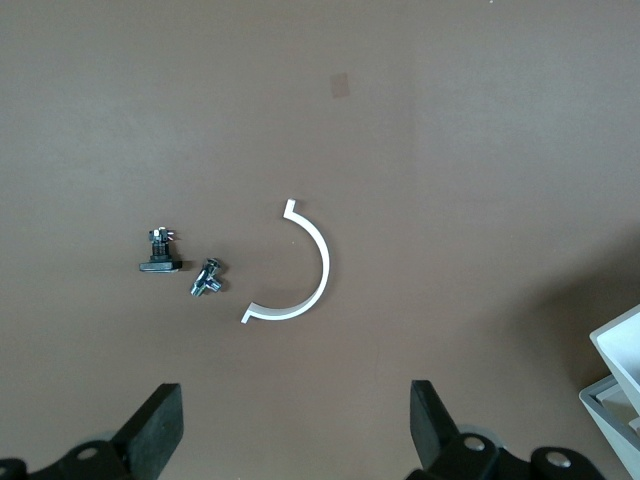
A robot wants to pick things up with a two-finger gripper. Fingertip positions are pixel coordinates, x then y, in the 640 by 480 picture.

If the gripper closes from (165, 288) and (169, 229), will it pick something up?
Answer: No

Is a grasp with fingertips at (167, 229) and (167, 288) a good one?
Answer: No

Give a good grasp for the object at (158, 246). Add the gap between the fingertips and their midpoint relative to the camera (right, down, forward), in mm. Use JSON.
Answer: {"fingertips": [[138, 251], [192, 271]], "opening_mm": 86, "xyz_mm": [-234, 25, 572]}

